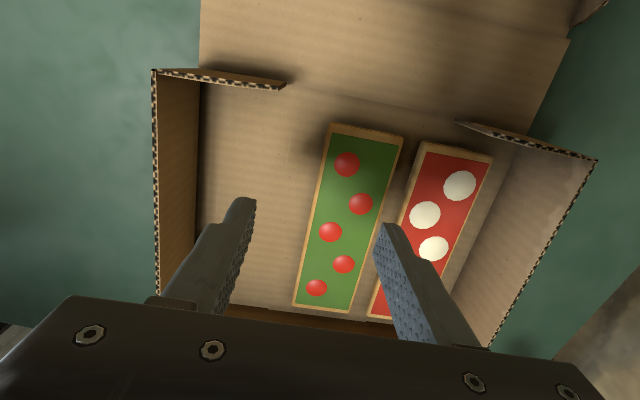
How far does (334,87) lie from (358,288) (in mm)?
180

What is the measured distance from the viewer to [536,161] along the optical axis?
0.701ft

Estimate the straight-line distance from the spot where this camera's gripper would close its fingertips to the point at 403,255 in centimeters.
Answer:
4.6

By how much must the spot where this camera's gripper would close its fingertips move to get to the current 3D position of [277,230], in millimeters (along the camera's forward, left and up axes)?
(105, 35, -12)

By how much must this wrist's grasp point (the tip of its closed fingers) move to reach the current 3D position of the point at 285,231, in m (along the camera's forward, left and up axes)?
(0.105, 0.028, -0.013)

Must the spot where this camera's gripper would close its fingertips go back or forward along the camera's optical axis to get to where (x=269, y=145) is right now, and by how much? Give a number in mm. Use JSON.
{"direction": "forward", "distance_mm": 75}

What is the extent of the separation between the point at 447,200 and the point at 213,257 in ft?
0.637

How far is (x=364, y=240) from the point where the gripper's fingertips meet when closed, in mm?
106

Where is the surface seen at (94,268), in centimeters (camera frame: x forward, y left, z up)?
(27.1, 20.2, -6.1)

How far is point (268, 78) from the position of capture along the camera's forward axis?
20.8 cm

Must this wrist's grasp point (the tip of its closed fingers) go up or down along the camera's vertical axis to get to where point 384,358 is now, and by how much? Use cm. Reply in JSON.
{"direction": "down", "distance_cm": 1.8}

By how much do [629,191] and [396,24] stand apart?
9.56 inches

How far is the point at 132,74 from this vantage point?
207mm

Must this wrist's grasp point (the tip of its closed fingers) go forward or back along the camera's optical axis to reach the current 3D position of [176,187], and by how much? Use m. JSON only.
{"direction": "forward", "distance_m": 0.047}

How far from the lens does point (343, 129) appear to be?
21.3 centimetres

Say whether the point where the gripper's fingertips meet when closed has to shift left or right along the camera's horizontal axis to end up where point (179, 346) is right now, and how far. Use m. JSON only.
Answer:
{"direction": "left", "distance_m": 0.023}

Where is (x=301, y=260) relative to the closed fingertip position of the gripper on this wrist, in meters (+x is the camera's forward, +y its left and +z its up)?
(0.106, 0.014, -0.038)

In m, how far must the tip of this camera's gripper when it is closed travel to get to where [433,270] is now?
0.059

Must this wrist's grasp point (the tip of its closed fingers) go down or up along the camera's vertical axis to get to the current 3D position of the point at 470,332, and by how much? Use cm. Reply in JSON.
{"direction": "down", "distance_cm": 2.6}

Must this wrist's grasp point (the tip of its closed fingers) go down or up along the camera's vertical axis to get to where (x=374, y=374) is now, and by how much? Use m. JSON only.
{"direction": "down", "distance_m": 0.019}
